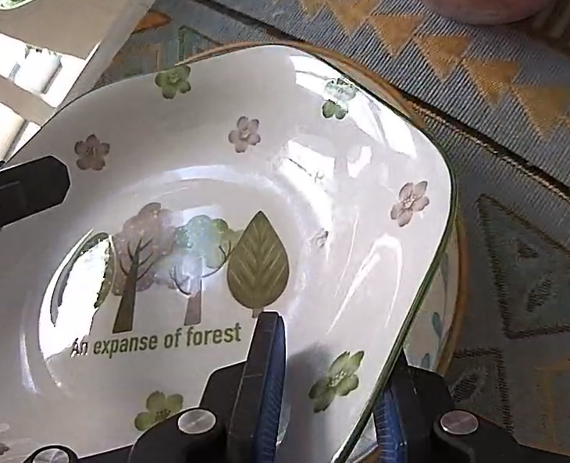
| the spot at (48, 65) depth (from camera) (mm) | 387 |
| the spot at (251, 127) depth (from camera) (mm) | 140 |
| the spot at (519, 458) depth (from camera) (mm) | 61 |
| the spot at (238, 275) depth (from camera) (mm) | 132 |
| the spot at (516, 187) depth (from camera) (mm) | 169 |
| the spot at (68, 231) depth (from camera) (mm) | 162 |
